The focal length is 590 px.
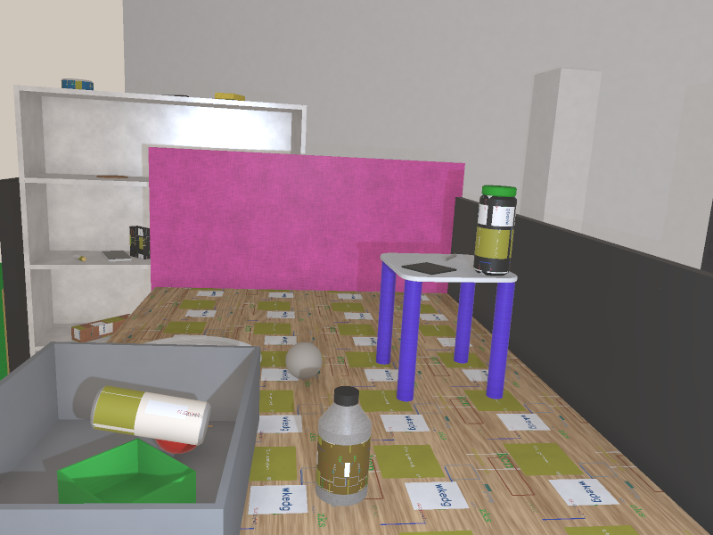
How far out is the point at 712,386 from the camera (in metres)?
0.68

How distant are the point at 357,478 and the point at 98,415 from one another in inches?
12.47

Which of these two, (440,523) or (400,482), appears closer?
(440,523)

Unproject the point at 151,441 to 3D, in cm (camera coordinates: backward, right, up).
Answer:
(-81.4, -28.5, -24.2)

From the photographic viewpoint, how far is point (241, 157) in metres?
1.62

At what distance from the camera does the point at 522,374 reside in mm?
1149

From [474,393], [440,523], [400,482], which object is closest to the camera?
[440,523]

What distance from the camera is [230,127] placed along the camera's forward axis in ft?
6.30

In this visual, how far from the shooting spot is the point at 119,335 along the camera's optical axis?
48.98 inches

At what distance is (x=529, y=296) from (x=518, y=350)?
0.419ft

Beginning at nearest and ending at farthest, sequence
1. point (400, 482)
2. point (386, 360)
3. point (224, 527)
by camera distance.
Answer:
point (224, 527)
point (400, 482)
point (386, 360)

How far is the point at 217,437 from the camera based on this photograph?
83.6 cm

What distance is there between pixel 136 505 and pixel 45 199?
160.2cm

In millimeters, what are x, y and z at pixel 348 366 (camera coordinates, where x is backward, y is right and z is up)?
(-1137, -16, -193)

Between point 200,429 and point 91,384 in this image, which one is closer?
point 200,429

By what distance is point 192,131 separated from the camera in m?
1.89

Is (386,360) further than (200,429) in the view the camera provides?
Yes

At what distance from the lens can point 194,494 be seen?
66.2 cm

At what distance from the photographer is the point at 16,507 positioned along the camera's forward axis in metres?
0.47

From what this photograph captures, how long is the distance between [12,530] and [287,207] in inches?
49.22

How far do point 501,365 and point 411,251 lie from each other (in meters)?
0.76

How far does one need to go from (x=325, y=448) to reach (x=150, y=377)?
1.055ft

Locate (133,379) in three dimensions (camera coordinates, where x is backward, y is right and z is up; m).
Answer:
(-0.860, -0.328, -0.164)
